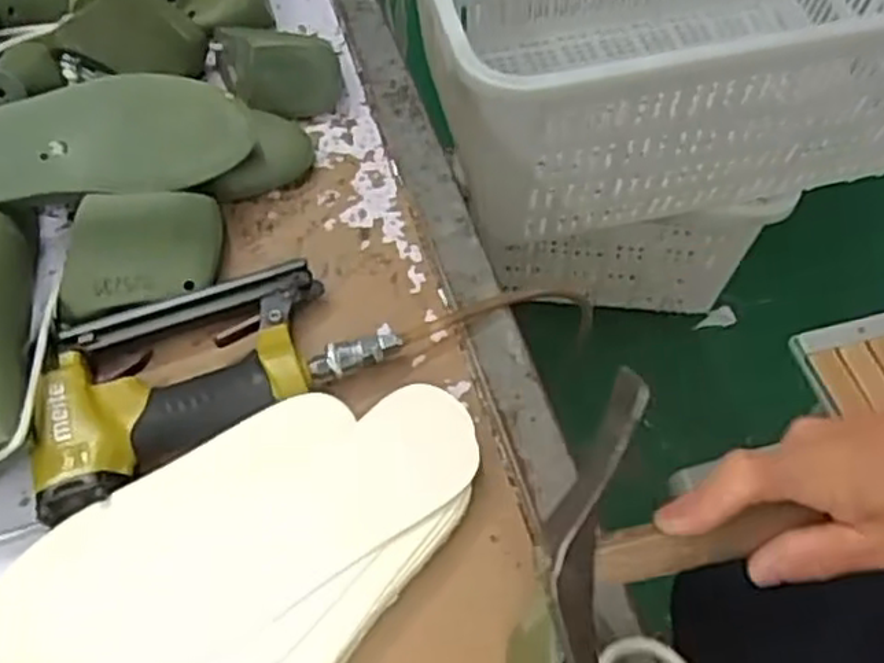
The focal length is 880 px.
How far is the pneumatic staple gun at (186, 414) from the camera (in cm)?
57.3
